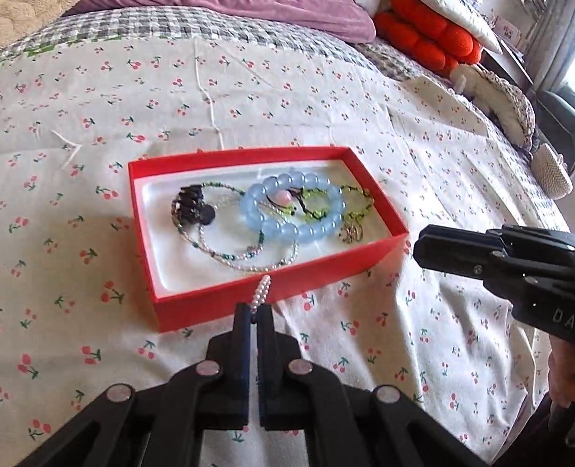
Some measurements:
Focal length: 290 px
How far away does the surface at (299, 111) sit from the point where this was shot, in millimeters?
Approximately 330 mm.
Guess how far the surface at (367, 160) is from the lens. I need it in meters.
Approximately 0.336 m.
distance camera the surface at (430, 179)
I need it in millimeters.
Approximately 378 mm.
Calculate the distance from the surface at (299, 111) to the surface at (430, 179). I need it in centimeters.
Approximately 21.3 cm.
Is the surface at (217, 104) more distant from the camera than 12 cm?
Yes.
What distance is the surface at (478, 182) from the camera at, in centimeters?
Approximately 41.8 cm.
